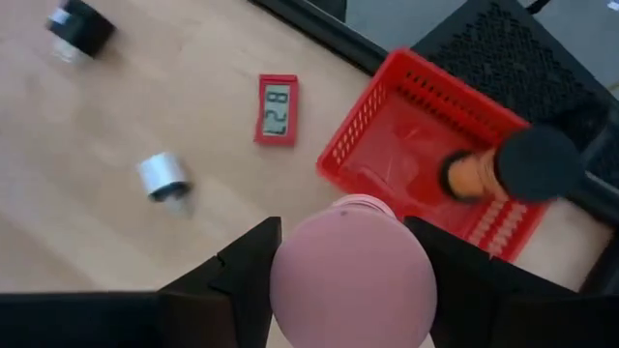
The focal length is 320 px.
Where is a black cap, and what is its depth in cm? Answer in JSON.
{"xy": [538, 164], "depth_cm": 16.8}
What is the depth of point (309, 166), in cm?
28.3
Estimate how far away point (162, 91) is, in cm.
29.6
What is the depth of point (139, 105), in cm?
29.6
